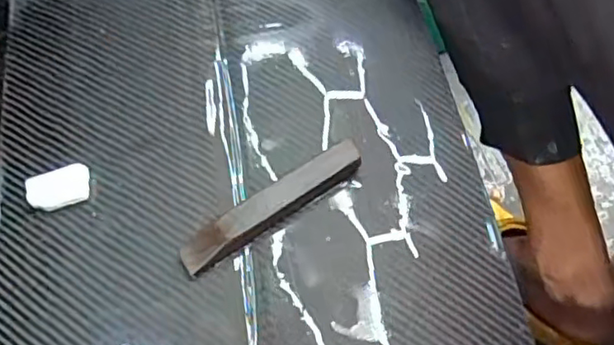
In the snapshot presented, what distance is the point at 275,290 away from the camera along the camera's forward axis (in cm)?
39.6

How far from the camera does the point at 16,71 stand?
21.42 inches

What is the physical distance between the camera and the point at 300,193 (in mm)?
407

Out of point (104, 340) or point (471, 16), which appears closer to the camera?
point (104, 340)

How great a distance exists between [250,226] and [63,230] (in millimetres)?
142

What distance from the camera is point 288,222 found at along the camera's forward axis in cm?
41.9

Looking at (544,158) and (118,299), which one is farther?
(544,158)

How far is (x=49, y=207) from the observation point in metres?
0.440

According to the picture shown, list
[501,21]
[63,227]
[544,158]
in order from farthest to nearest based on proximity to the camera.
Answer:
1. [544,158]
2. [501,21]
3. [63,227]

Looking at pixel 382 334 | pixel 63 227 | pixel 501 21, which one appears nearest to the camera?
pixel 382 334

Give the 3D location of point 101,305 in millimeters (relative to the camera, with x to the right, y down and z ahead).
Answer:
(-137, 89, 402)

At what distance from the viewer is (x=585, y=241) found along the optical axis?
56.0 cm

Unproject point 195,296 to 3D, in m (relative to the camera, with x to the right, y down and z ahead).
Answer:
(-0.073, 0.081, 0.396)

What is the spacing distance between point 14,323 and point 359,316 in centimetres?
23.3

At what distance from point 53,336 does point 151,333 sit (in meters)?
0.068

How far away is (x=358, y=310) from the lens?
15.21 inches

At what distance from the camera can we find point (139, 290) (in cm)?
40.2

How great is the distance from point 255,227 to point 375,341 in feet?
0.347

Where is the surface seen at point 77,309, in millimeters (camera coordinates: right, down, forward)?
(-153, 92, 404)

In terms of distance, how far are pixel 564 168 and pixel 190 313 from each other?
0.361 meters

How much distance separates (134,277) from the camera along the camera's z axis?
0.407m

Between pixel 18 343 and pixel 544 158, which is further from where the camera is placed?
pixel 544 158
